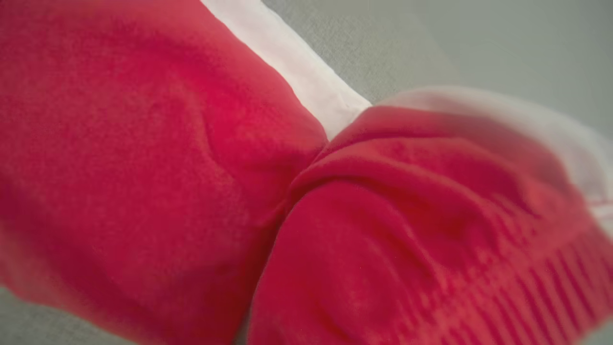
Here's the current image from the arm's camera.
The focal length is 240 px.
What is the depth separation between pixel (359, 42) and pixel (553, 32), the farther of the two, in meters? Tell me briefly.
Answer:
0.152 meters farther.
